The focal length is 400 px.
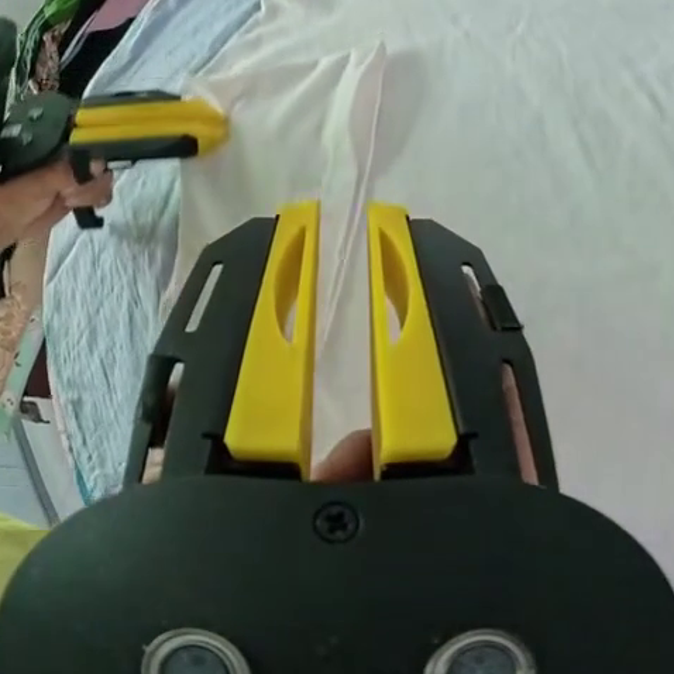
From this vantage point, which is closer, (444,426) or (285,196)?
(444,426)

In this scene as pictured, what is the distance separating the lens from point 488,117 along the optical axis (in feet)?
0.644

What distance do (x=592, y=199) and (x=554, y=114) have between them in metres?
0.056

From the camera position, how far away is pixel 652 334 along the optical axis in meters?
0.151

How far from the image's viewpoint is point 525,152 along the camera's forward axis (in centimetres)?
18.5

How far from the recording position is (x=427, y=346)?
79 millimetres

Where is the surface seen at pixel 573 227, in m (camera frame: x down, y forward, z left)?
(-0.048, 0.172, -0.118)

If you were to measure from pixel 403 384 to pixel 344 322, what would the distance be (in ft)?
0.504

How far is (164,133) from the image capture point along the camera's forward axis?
9.05 inches

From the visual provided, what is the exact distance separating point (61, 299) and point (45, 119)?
25.7cm

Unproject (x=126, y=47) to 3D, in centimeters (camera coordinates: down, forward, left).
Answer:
(-42.7, 45.0, 34.0)

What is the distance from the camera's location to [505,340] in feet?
0.262

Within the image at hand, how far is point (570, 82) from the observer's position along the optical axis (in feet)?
0.566

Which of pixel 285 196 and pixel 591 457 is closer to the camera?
pixel 591 457

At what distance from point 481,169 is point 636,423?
153 millimetres

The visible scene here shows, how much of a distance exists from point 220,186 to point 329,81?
0.120 metres

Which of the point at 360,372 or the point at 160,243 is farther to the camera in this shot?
the point at 160,243

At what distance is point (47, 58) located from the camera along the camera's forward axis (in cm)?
94.2

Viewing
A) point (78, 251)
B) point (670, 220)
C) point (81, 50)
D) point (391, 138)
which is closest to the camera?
point (670, 220)

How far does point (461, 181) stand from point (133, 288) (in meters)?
0.296

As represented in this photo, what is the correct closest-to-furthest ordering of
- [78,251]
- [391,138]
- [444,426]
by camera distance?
[444,426]
[391,138]
[78,251]

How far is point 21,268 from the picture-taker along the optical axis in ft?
4.079

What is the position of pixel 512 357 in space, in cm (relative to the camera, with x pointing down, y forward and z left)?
(0.5, 7.8, -3.6)
